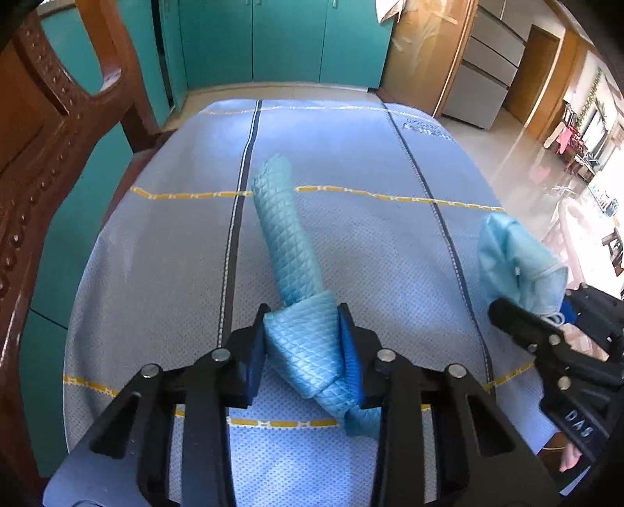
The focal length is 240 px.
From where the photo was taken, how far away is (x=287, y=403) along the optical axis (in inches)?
4.07

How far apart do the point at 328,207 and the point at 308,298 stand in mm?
87

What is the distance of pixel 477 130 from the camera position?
54.94 inches

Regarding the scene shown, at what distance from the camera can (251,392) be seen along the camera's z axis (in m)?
0.07

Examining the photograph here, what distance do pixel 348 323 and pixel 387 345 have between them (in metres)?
0.04

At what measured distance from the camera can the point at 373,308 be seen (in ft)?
0.43

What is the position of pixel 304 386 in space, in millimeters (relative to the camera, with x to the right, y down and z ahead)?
(1, 55, 87)

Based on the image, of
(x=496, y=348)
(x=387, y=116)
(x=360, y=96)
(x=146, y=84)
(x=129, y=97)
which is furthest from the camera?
(x=360, y=96)

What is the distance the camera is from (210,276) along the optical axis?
0.451 ft

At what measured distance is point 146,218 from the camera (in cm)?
15.5

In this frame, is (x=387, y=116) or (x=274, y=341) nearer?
(x=274, y=341)

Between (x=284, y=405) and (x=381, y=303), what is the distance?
79mm

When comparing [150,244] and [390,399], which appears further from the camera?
[150,244]

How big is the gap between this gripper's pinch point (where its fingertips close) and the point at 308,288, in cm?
3.4

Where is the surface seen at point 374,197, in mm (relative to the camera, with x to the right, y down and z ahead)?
(57, -42, 178)

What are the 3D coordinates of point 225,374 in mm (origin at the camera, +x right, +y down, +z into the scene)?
(-25, 41, 69)

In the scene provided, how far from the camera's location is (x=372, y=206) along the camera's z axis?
172 mm

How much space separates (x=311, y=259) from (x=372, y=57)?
5.394ft

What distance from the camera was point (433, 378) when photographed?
6.6cm

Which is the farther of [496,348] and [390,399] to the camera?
[496,348]

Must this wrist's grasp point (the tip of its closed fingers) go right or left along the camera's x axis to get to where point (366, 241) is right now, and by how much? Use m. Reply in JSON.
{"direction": "right", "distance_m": 0.043}

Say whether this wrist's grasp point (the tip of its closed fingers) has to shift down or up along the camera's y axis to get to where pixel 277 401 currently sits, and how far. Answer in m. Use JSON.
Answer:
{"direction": "down", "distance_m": 0.041}

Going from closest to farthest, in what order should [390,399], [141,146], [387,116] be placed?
[390,399] → [141,146] → [387,116]

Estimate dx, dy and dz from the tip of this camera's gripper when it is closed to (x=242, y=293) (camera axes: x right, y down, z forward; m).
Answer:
(-0.034, -0.011, 0.003)

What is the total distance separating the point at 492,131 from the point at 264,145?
245.8cm

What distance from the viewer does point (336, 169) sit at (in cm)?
19.2

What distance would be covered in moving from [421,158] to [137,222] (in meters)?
0.27
